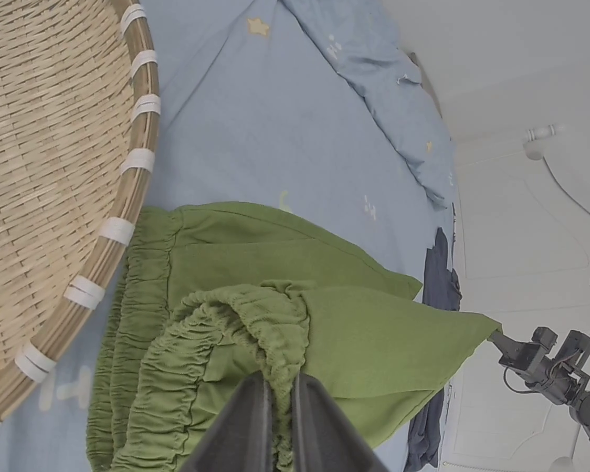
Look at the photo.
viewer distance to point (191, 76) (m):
0.20
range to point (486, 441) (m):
0.65
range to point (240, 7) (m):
0.26
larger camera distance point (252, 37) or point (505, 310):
point (505, 310)
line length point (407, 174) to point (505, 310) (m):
0.64
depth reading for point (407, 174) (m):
0.64
